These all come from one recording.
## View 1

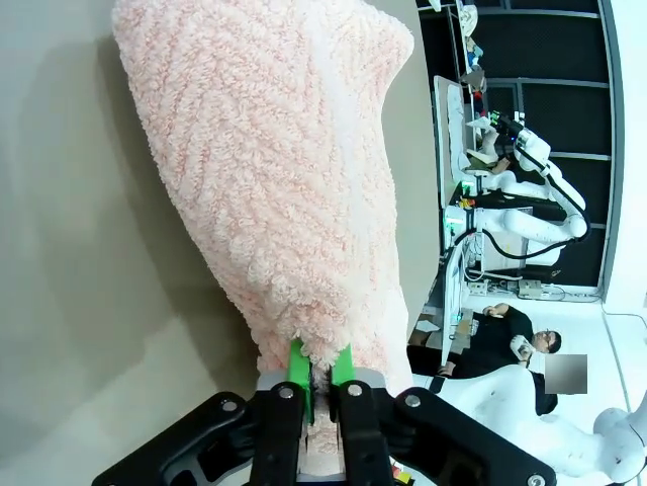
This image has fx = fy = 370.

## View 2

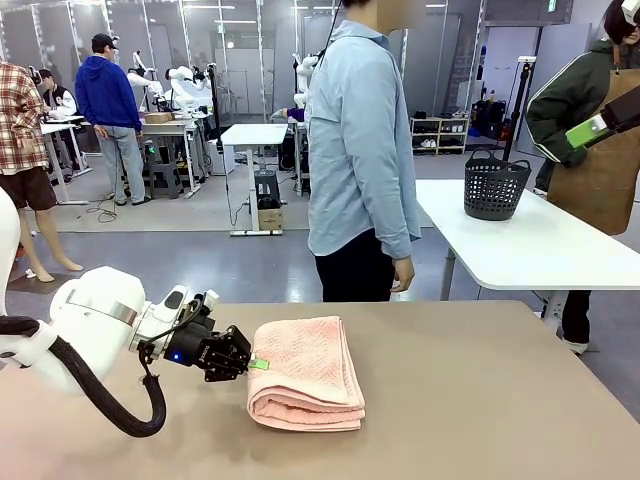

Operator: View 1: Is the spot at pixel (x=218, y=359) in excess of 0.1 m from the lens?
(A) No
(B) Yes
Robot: B
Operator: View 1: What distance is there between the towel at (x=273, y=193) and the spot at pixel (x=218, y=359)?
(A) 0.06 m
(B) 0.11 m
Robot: B
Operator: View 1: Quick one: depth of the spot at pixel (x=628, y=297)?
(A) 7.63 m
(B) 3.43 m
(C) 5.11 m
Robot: B
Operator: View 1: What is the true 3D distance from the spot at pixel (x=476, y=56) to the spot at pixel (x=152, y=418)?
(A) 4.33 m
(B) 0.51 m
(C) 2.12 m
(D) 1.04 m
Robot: A
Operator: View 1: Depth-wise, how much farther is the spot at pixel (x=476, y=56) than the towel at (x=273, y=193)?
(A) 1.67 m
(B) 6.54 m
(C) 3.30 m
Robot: C
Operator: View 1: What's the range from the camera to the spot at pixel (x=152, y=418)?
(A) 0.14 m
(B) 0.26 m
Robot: A
